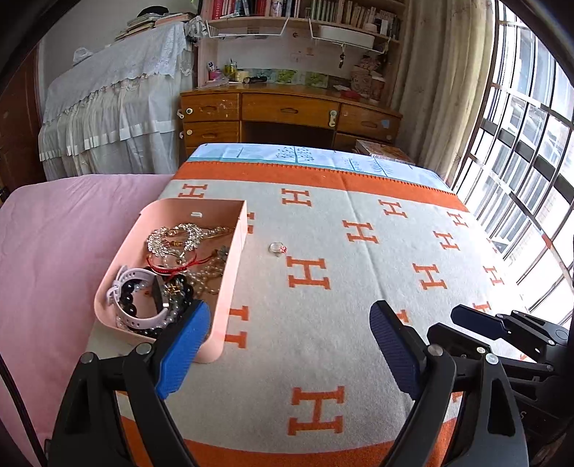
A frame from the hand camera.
Prompt: Estimate how far point <205, 299> lies from point <212, 252> in the physical scene.
Response: 6.1 centimeters

Prompt: Estimate how far point <277, 411> lies from point <400, 201> in the physical scene.
Response: 39.4 centimeters

Prompt: Estimate how far point <322, 213> lies from point <289, 55> in the physical scene.
Response: 146.0 centimeters

